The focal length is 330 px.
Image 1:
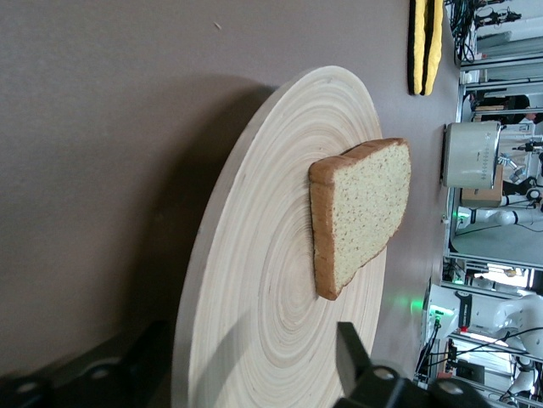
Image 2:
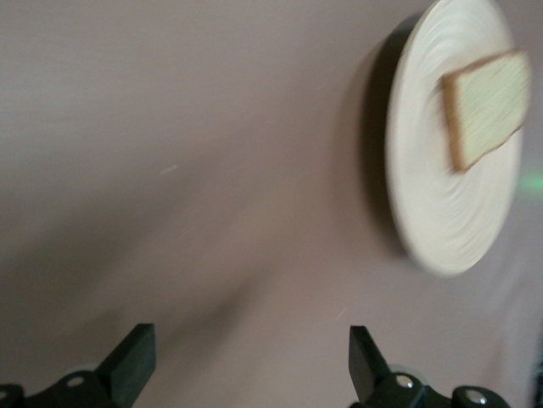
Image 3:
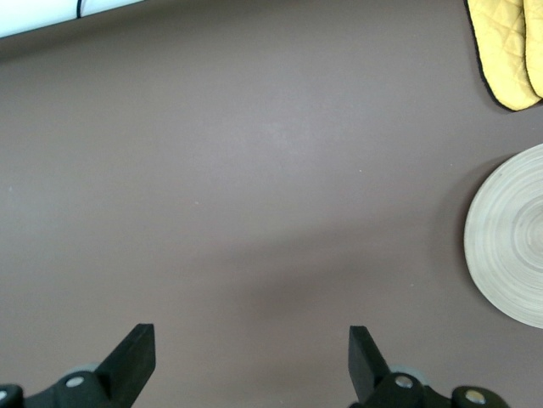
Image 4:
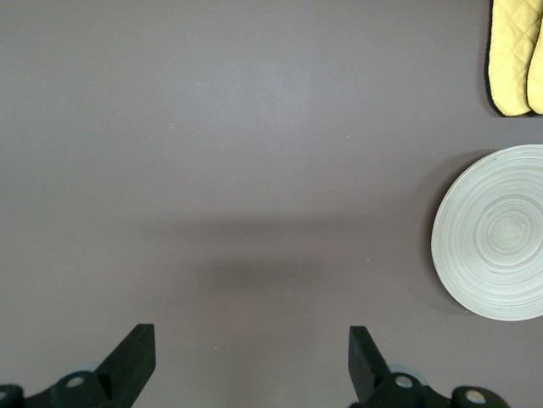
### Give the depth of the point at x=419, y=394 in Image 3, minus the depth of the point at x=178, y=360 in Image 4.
-489mm.

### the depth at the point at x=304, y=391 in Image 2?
292mm.

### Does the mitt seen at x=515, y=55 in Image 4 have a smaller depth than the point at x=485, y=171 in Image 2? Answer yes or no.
No.

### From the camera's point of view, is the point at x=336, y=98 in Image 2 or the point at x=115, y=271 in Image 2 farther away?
The point at x=336, y=98 in Image 2.

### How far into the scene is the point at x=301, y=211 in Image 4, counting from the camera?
548mm.

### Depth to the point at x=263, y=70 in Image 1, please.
209mm.

